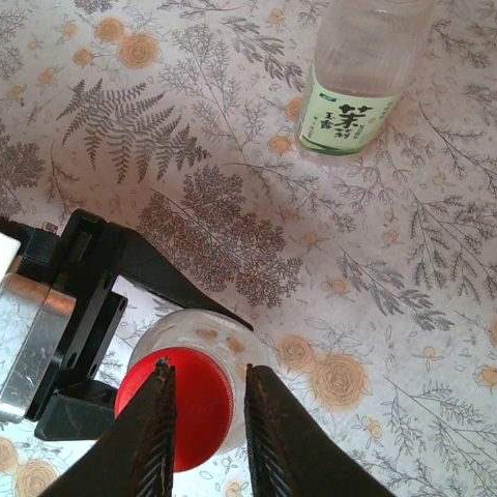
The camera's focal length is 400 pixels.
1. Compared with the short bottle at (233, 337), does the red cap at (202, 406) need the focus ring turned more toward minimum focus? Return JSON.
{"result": "yes"}
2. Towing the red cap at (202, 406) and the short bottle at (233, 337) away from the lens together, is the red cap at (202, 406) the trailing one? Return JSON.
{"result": "yes"}
